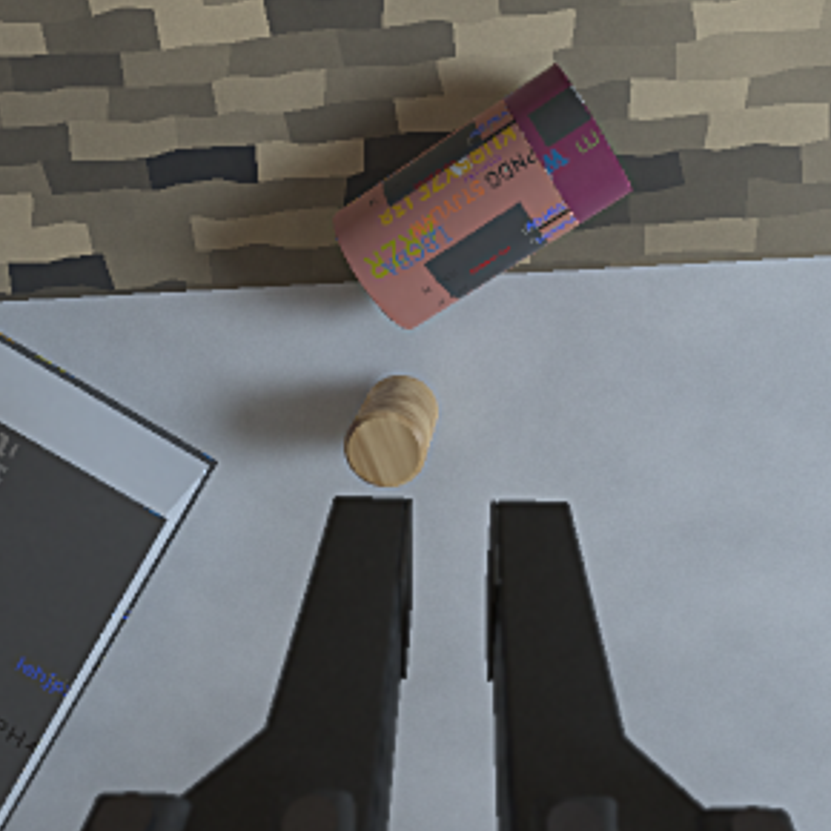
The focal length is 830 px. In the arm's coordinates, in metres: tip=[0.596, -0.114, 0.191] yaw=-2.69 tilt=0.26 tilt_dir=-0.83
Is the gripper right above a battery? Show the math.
Battery: pixel (479, 202)
Going straight down, the gripper lands at: (489, 328)
Error right in the image ≈ -0.001 m
Error up in the image ≈ 0.036 m
Image right, in the arm's axes = (cos(yaw), sin(yaw)) = (cos(-2.69), sin(-2.69)) = (-0.900, -0.436)
Image up, in the arm's axes = (-sin(yaw), cos(yaw)) = (0.436, -0.900)
Move = error right × image right + error up × image up = -0.001 × (-0.900, -0.436) + 0.036 × (0.436, -0.900) = (0.017, -0.032) m
Target = tip + move = (0.596, -0.114) + (0.017, -0.032) = (0.613, -0.146) m
Distance to move = √(0.017² + (-0.032)²) = 0.036 m
Lined up (within 0.02 m)? 0.036 ≥ 0.02, so no
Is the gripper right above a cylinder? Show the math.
Cylinder: pixel (391, 431)
Going straight down, the gripper lands at: (489, 328)
Error right in the image ≈ -0.021 m
Error up in the image ≈ -0.019 m
Image right, in the arm's axes = (cos(yaw), sin(yaw)) = (cos(-2.69), sin(-2.69)) = (-0.900, -0.436)
Image up, in the arm's axes = (-sin(yaw), cos(yaw)) = (0.436, -0.900)
Move = error right × image right + error up × image up = -0.021 × (-0.900, -0.436) + (-0.019) × (0.436, -0.900) = (0.011, 0.026) m
Target = tip + move = (0.596, -0.114) + (0.011, 0.026) = (0.607, -0.088) m
Distance to move = √(0.011² + 0.026²) = 0.028 m
Lined up (within 0.02 m)? 0.028 ≥ 0.02, so no
